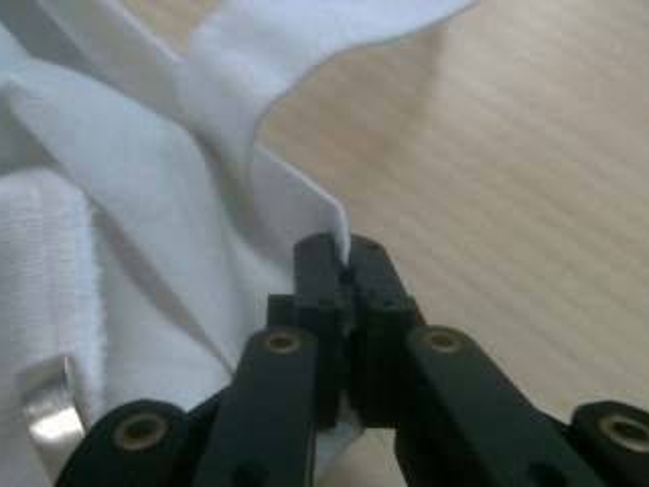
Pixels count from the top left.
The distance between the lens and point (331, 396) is 8.1 cm.
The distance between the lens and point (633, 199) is 16.5 cm.
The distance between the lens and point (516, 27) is 19.1 cm.
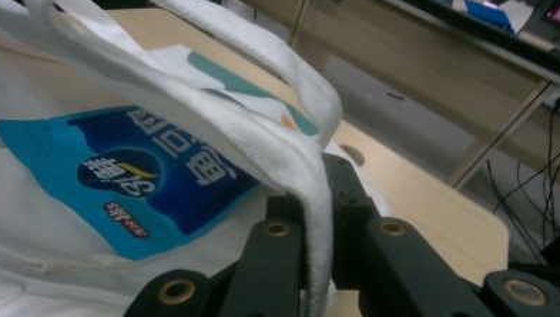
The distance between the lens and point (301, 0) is 161.6 cm.
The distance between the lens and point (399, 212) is 40.4 cm.
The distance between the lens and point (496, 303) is 5.3 cm.
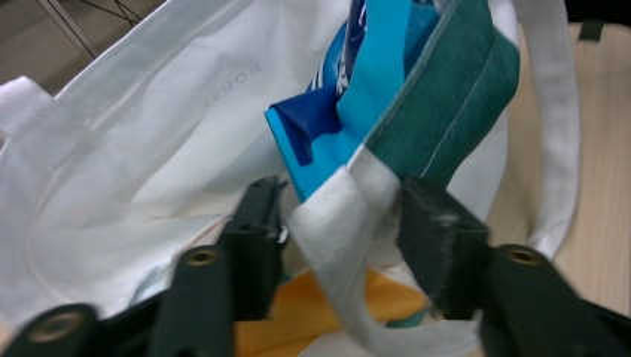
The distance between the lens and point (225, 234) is 7.5 cm.
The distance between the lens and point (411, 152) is 10.7 cm.
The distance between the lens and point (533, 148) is 32.5 cm.
